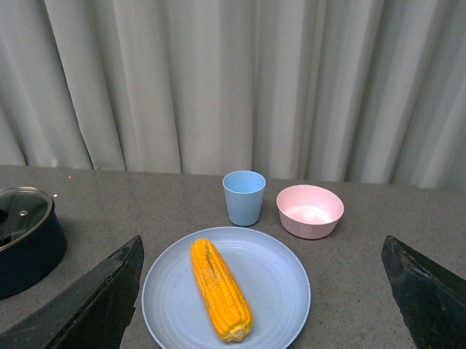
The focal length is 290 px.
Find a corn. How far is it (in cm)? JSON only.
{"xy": [228, 310], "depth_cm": 33.3}
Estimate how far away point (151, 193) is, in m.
0.64
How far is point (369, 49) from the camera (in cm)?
54.2
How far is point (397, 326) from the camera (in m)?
0.37
